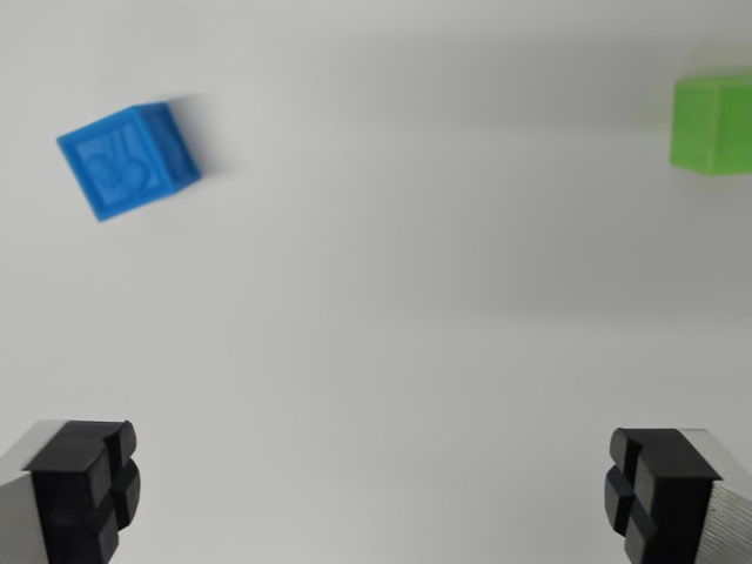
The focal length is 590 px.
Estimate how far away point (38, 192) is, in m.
0.41
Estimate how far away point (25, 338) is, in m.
0.45
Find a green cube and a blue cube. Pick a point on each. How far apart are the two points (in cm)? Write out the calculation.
Green cube: at (716, 125), depth ≈ 34.4 cm
Blue cube: at (127, 159), depth ≈ 35.9 cm
Difference in the image plane ≈ 34.5 cm
Depth difference = 35.9 − 34.4 = 1.5 cm
Distance = √(difference in the image plane² + depth difference²) = √(34.5² + 1.5²) = 34.5 cm
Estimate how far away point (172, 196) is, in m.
0.41
